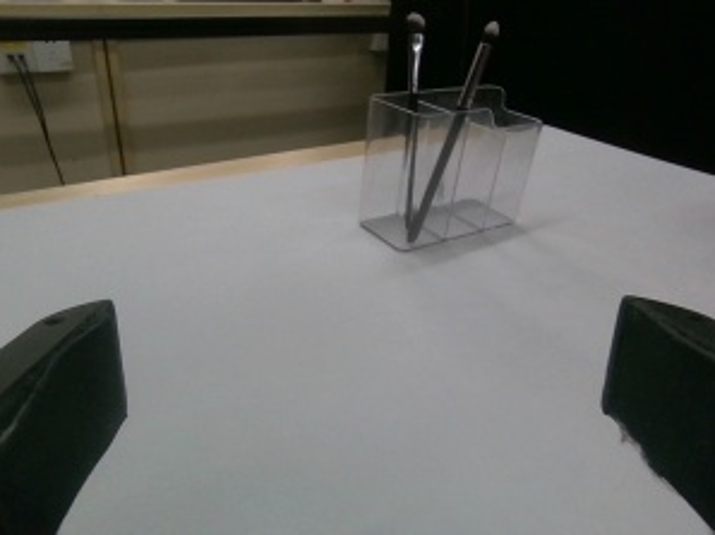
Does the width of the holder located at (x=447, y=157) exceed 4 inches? Yes.
